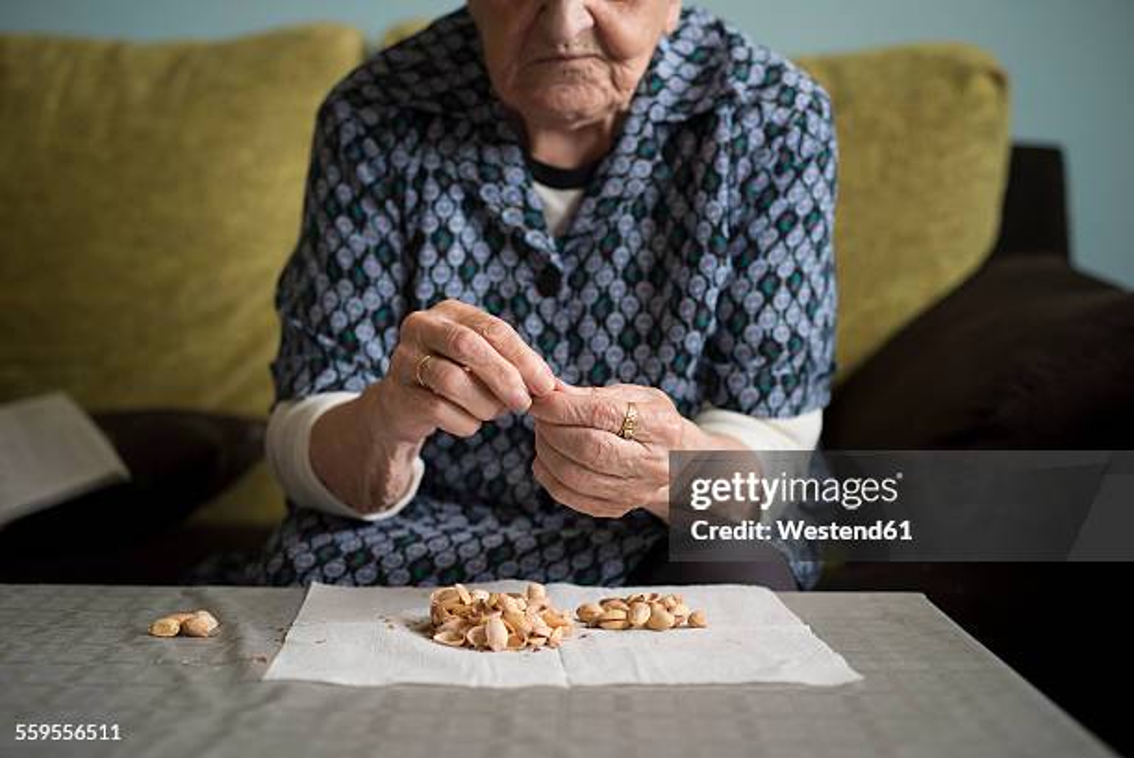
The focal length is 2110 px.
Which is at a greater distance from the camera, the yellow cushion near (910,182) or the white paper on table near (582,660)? The yellow cushion.
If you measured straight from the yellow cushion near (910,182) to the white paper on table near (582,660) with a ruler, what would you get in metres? ~0.86 m.
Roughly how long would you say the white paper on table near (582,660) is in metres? ~0.31 m.
